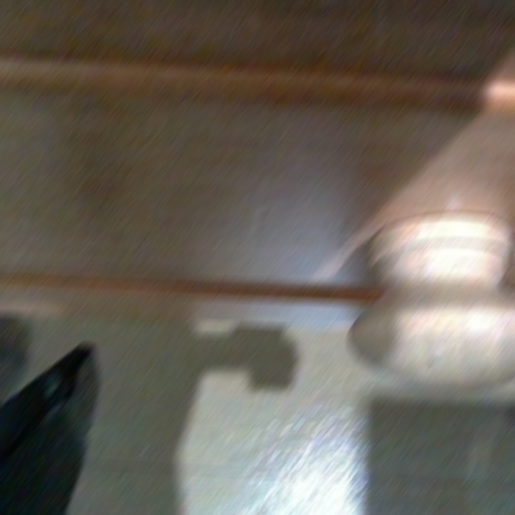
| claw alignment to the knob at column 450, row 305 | Right 1.9 cm / up 2.2 cm. |
